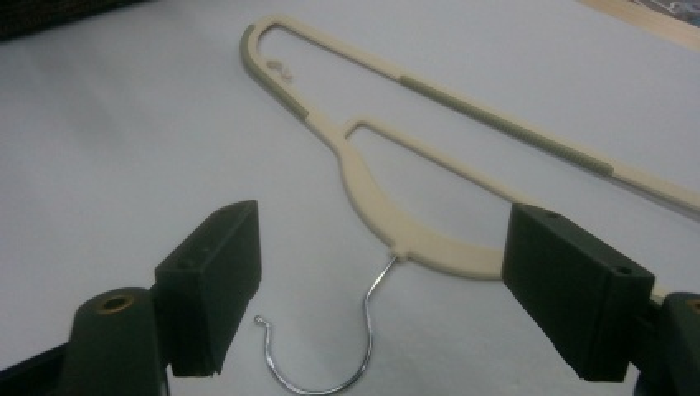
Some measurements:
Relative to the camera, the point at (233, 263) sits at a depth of 8 cm.
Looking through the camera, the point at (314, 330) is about 16 cm away.
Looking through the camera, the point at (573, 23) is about 32 cm away.
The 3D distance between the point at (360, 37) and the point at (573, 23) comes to 19 cm.
